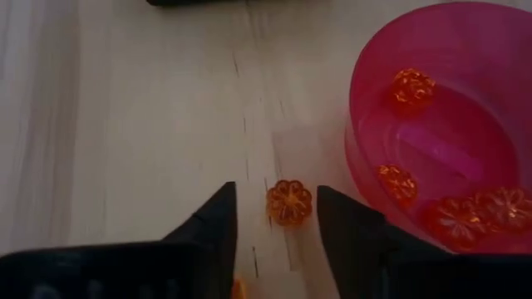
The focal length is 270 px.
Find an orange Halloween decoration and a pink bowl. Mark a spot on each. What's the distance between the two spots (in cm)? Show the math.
Orange Halloween decoration: at (288, 206), depth ~ 12.9 cm
Pink bowl: at (460, 145), depth ~ 14.7 cm
Offset in the image plane ~ 10.1 cm
Depth offset = 14.7 - 12.9 = 1.8 cm
Straight-line distance = sqrt(offset in the image plane**2 + depth offset**2) = sqrt(10.1**2 + 1.8**2) = 10.3 cm
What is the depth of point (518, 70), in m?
0.144
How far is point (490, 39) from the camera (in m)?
0.142
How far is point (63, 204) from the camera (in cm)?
14.0
